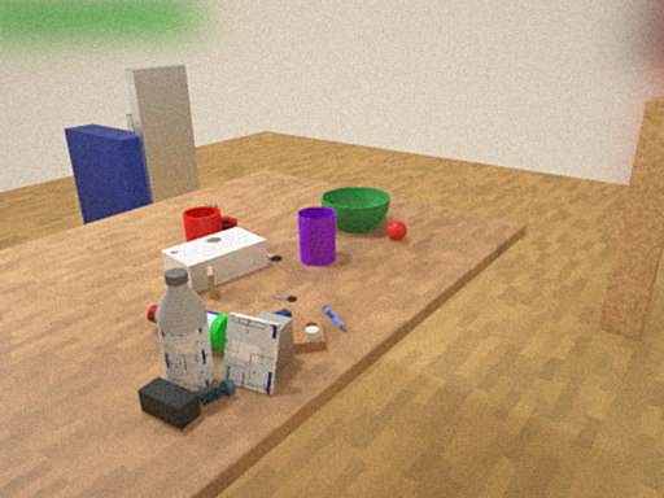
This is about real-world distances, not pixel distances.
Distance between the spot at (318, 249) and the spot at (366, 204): 32.6 cm
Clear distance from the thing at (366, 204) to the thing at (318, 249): 9.0 cm
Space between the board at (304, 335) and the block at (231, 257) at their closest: 22.5 cm
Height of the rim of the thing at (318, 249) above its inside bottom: 10.6 cm
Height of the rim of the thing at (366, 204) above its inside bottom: 7.4 cm
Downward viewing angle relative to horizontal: 23 degrees
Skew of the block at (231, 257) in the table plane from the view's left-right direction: 44 degrees
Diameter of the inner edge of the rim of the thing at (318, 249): 7.9 cm
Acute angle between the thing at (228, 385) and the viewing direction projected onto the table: 48 degrees
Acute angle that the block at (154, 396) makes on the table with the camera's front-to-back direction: 58 degrees
